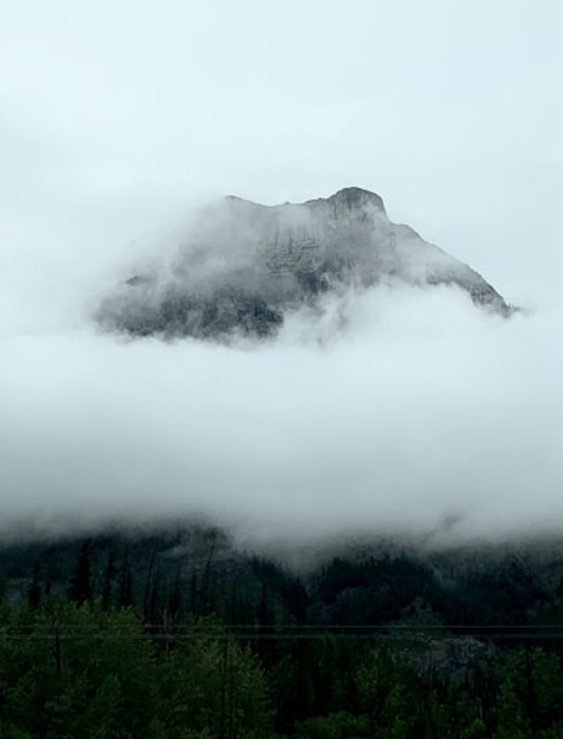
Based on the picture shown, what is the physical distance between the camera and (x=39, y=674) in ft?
257

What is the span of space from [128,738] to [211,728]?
26.5ft

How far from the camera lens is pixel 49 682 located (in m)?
78.5

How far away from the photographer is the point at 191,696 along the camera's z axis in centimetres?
7925

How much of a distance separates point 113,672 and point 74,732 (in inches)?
293

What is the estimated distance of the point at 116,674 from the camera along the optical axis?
80.6m

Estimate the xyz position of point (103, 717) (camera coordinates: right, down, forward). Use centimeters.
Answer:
(-1404, 2742, 7487)

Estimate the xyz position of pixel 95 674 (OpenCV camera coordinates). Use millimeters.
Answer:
(-15693, 25639, 79727)

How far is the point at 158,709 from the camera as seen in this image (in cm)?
7989

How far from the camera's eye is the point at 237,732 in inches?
3164

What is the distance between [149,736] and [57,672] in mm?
9260

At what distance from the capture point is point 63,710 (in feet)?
243

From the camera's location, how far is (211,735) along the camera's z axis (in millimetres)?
75594

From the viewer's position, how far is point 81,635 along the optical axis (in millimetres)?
79084

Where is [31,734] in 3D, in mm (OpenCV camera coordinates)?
(-19587, 28497, 74068)

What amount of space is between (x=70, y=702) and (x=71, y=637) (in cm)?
600
